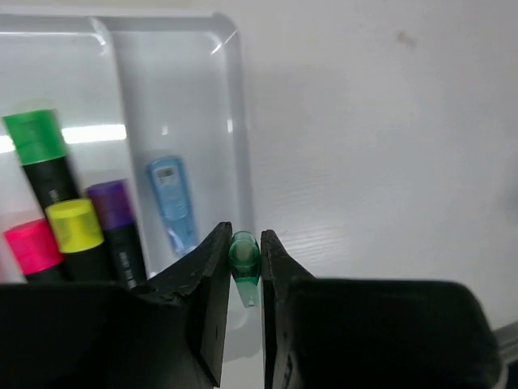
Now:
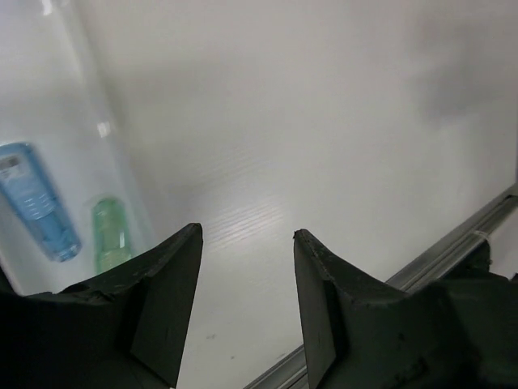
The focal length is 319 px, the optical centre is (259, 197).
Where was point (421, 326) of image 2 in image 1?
on the gripper
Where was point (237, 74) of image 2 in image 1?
[356, 122]
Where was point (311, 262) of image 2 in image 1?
on the gripper
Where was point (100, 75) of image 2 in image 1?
[244, 111]
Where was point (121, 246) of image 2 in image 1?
hidden
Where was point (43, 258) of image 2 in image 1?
[168, 252]
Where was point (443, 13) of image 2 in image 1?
out of view
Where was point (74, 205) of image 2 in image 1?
[200, 214]
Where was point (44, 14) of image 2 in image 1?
[216, 59]
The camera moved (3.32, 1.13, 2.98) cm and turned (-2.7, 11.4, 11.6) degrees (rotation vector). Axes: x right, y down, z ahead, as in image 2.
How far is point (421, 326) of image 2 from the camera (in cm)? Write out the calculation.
Match in image 1: it moves with the camera, so can't triangulate
Estimated depth ≈ 3.8 cm
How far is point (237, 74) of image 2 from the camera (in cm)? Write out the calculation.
Match in image 1: (356, 122)
Lens distortion: small
With the camera's turn undone = (356, 122) rotated by (2.7, -11.4, -11.6) degrees = (273, 98)
Shift in x = 273 − 237 = 36 px
Pixels from centre = 273 − 259 = 14 px
Depth = (focal length × move right − pixels from centre × move ahead) ÷ shift = (319 × 3.32 − 14 × 2.98) ÷ 36 = (1059.08 − 41.72) ÷ 36 = 1017.36 ÷ 36 = 28.3 cm
